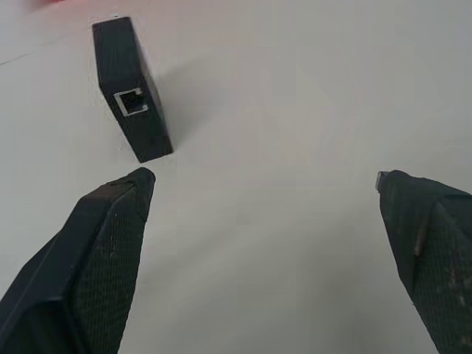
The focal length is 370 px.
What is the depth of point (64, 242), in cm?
6.4
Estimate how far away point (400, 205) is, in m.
0.087
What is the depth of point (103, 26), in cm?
17.3
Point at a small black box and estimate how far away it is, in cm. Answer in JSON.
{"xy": [126, 83], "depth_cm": 15.4}
